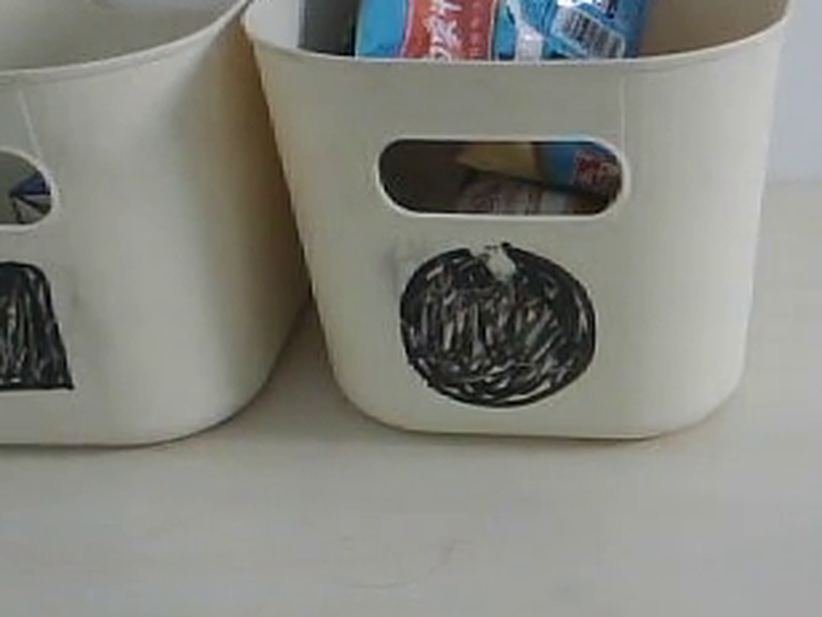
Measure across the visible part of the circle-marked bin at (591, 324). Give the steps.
True size ≈ 15.5 cm
Edge pixels: (286, 166), (764, 166)
Size in pixels = 764 − 286 = 478 px
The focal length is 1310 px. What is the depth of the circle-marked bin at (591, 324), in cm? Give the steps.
Distance from the camera = focal length × true size ÷ size in pixels = 1310 × 15.5 ÷ 478 = 42.5 cm
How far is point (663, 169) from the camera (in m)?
0.404
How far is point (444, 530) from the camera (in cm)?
44.0
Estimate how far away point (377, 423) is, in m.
0.496
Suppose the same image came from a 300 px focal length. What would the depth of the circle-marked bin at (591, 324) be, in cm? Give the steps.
Distance from the camera = focal length × true size ÷ size in pixels = 300 × 15.5 ÷ 478 = 9.7 cm
